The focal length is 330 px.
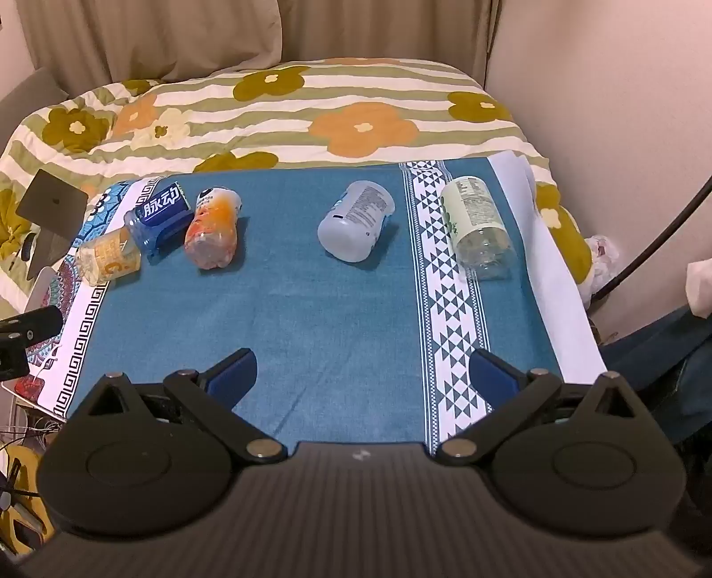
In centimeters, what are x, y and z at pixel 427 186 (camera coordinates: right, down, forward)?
(9.2, -12.2, 43.5)

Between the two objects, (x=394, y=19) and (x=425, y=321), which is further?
(x=394, y=19)

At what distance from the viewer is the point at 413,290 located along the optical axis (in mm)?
344

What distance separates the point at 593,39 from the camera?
54.3 cm

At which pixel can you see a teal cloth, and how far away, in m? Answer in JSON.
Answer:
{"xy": [312, 303], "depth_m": 0.335}

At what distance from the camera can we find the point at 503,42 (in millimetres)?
984

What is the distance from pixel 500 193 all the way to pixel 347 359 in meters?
0.312

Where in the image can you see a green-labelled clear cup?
[479, 227]

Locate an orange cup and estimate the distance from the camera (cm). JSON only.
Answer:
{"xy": [212, 234], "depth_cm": 31.9}

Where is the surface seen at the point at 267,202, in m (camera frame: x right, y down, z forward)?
(-0.122, -0.097, 0.419)

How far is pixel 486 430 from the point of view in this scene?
0.062m

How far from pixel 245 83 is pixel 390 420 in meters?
1.171

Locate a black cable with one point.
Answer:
[659, 240]

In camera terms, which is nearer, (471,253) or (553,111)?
(471,253)

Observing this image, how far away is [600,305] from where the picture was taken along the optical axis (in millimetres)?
745

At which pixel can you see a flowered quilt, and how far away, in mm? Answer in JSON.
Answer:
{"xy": [312, 120], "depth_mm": 854}

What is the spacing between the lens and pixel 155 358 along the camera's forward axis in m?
0.296

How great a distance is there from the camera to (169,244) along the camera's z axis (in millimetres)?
380

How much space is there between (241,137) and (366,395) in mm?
808

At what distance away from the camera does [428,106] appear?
90.1 cm

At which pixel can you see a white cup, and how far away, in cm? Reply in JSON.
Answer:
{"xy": [356, 220], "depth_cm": 32.1}

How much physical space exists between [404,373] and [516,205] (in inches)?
10.25

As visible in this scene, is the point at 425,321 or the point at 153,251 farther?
the point at 153,251
